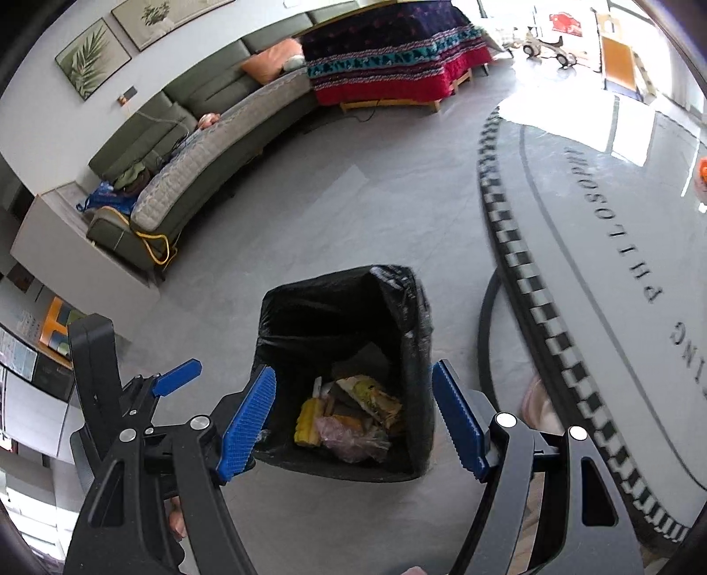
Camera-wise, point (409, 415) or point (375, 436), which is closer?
point (409, 415)
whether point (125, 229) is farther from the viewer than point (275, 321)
yep
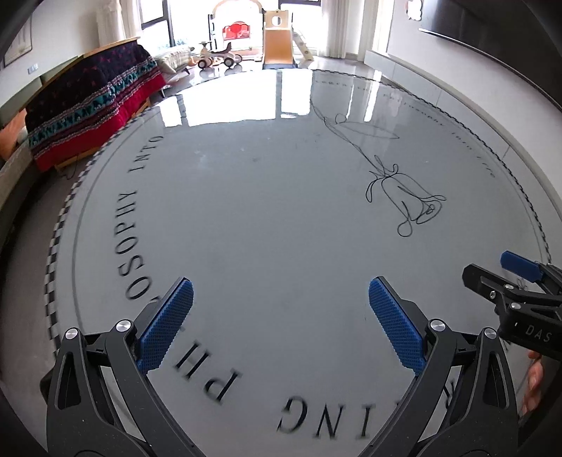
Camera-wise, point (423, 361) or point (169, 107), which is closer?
point (423, 361)
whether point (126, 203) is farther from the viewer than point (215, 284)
yep
